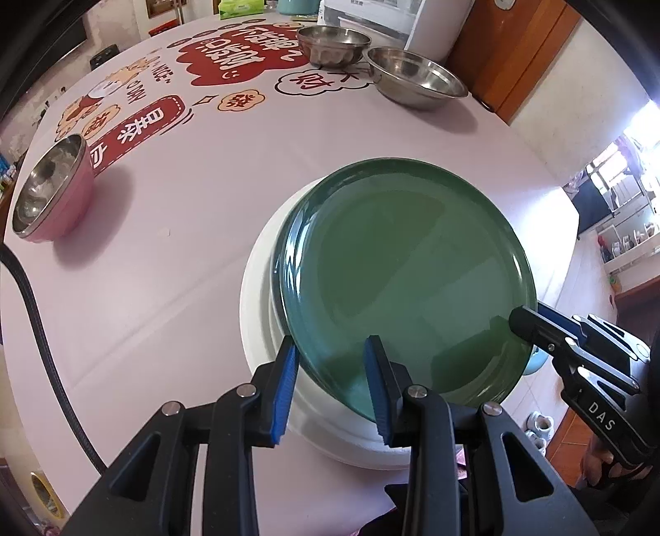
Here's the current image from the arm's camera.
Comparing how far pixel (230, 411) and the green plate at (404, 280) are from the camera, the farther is the green plate at (404, 280).
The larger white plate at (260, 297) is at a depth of 150mm.
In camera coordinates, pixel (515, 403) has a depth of 164mm.
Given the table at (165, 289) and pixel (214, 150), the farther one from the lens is pixel (214, 150).
